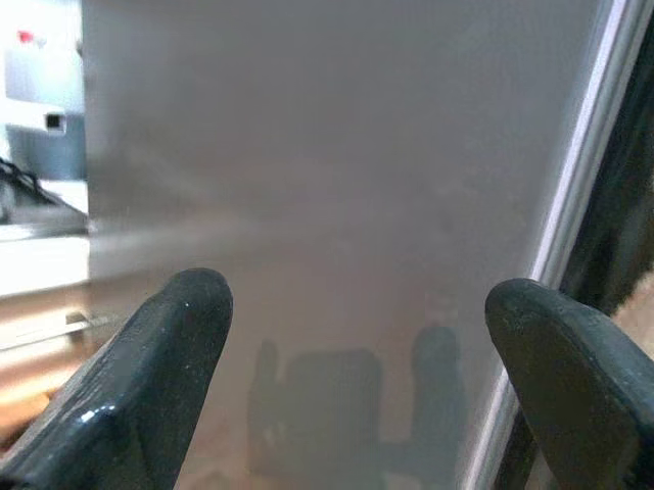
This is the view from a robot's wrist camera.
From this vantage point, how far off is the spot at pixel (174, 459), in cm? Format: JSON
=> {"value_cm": 7}
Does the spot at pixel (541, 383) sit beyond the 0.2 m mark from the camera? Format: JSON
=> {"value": false}
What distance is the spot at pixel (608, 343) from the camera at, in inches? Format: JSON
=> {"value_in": 3}
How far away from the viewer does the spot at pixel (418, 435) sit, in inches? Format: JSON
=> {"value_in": 7}
